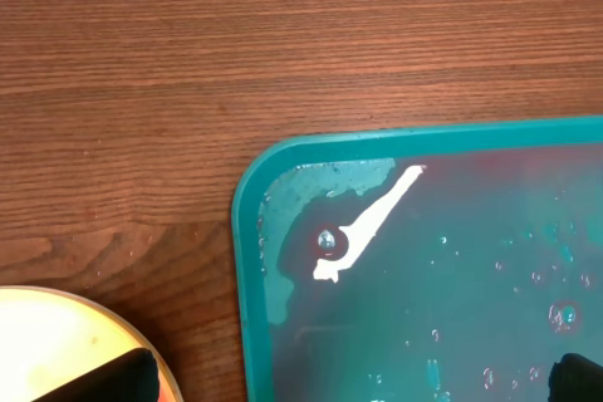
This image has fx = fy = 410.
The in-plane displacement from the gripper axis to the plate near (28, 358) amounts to 18.2 centimeters left and 9.2 centimeters down.
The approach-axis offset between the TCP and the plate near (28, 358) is 9.8 centimeters.
